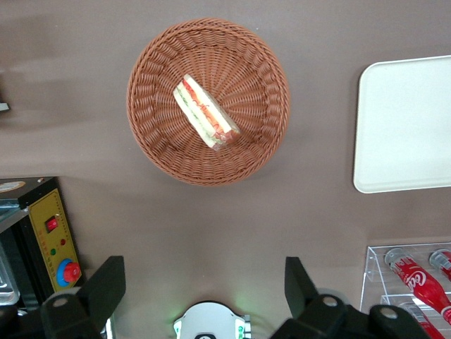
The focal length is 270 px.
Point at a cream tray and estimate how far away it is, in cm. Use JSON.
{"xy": [406, 127], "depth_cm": 54.9}
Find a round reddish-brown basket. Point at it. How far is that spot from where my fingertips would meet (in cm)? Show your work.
Where the fingertips would meet: at (207, 260), depth ≈ 16.3 cm
Round reddish-brown basket: at (162, 148), depth ≈ 53.9 cm
Forward = object depth − fingertip depth = 53.9 − 16.3 = 37.6 cm
Right of the fingertips ≈ -11.6 cm
Down from the fingertips ≈ -10.1 cm
Total distance = √(forward² + right² + down²) = √(37.6² + (-11.6)² + (-10.1)²) = 40.6 cm
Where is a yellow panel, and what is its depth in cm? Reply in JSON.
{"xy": [53, 240], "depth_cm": 56.3}
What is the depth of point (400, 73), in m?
0.515
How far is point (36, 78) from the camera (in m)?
0.525
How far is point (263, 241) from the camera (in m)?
0.644
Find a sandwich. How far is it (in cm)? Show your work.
Pixel: (205, 112)
Edges: (190, 123), (215, 101)
Apparent span = √((215 − 190)² + (123 − 101)²) = 33 px
Physical span ≈ 5.4 cm
Distance = focal length × physical span ÷ apparent span = 270 × 5.4 ÷ 33 = 44.2 cm
